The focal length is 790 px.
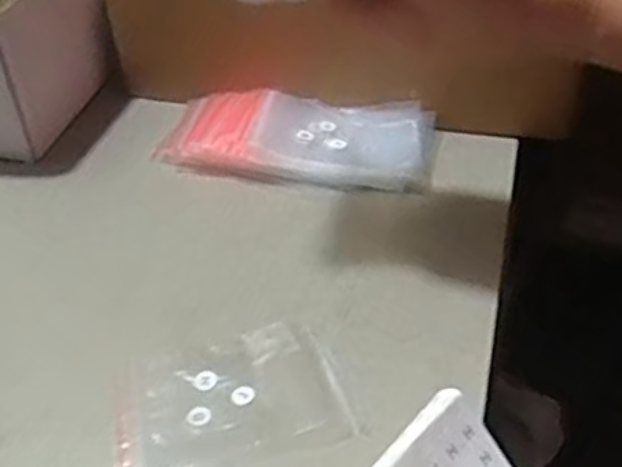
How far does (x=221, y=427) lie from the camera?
342mm

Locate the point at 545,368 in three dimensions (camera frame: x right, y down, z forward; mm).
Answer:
(348, 200, 1175)

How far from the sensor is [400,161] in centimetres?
46.6

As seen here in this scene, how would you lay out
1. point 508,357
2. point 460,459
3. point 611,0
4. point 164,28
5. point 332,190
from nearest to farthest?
point 460,459 → point 611,0 → point 332,190 → point 164,28 → point 508,357

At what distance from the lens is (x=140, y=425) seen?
1.130 feet

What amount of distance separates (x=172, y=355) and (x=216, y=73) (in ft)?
0.770

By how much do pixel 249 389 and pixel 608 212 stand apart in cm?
50.6

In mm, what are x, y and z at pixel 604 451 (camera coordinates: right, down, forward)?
(412, 305, 1114)

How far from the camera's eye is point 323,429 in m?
0.338

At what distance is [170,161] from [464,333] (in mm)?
219

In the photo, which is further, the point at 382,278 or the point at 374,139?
the point at 374,139

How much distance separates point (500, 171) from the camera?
49.2 centimetres

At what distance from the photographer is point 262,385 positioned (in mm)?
358

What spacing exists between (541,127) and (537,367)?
2.509 feet

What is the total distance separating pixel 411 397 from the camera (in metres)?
0.350

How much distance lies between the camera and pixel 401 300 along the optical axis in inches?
15.58

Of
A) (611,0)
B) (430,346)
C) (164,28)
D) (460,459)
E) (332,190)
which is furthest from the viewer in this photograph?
(164,28)

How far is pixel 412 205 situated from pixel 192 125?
5.86 inches

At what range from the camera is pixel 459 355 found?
1.210 ft

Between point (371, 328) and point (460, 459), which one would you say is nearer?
point (460, 459)

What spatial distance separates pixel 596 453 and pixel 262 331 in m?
0.890

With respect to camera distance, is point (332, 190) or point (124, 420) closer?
point (124, 420)

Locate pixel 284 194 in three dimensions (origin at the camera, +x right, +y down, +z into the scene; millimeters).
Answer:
(-15, -23, 468)
